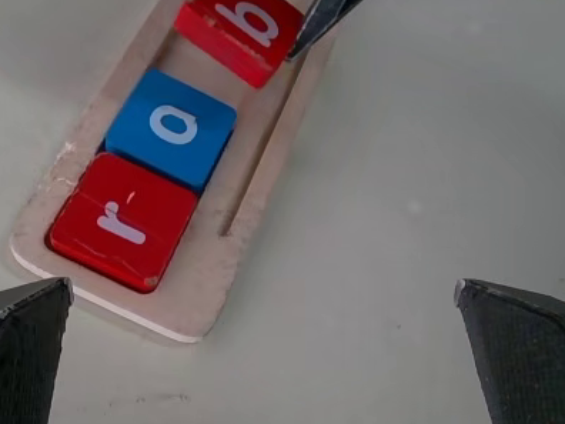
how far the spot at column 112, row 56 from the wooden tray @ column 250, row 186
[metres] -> 0.062 metres
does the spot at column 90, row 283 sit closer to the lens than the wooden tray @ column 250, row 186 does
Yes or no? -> yes
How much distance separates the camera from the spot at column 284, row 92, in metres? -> 0.194 metres
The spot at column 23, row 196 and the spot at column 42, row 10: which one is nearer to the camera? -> the spot at column 23, row 196
